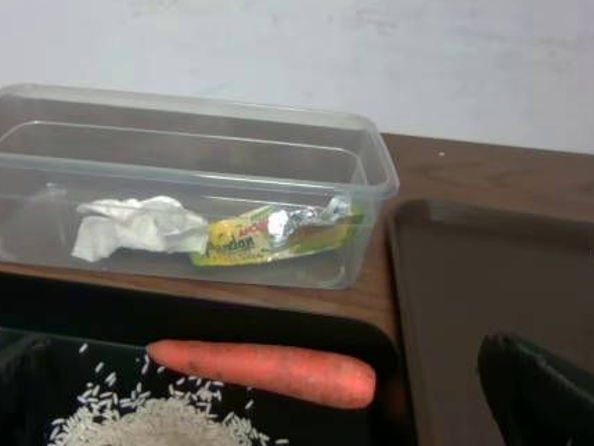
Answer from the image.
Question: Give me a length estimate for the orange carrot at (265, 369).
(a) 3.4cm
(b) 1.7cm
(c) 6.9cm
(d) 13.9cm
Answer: (d) 13.9cm

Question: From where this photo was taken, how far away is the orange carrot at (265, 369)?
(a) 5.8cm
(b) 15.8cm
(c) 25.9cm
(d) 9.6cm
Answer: (c) 25.9cm

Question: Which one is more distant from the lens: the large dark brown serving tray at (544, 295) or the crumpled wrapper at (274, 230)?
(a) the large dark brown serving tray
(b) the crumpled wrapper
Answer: (a) the large dark brown serving tray

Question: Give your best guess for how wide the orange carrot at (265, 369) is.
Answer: 2.4cm

